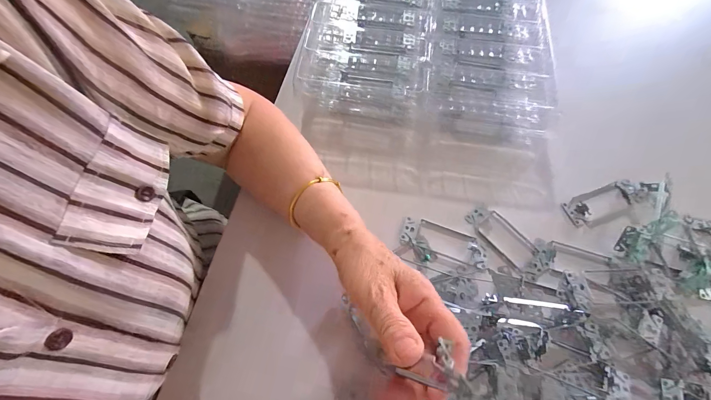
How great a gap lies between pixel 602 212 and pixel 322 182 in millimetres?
355

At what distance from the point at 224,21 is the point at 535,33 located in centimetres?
60.8

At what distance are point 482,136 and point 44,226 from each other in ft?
1.490

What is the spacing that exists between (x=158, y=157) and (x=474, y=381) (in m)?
0.366

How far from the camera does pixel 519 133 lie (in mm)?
423

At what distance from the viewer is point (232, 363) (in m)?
0.328

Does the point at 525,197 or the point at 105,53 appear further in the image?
the point at 525,197

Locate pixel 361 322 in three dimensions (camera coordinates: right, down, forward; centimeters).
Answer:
(0.6, 13.3, 33.5)

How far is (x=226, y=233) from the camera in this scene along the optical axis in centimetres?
37.3

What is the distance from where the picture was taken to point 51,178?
186 millimetres

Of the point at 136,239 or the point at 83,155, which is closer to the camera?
the point at 83,155

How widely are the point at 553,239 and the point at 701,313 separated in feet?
0.553

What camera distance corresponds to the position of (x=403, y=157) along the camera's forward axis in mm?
427

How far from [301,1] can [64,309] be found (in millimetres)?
618

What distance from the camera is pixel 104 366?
0.214 metres

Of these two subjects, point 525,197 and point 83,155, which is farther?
point 525,197

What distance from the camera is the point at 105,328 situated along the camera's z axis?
0.700ft

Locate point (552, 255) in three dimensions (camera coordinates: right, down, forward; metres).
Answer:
(0.235, 0.066, 0.369)

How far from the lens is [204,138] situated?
0.297 m

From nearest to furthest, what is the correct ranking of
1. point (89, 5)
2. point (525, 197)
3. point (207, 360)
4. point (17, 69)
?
point (17, 69), point (89, 5), point (207, 360), point (525, 197)

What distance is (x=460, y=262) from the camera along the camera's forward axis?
36.6 centimetres

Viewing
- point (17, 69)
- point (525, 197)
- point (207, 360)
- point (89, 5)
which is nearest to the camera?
point (17, 69)

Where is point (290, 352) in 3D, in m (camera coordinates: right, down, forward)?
(-0.070, 0.164, 0.331)
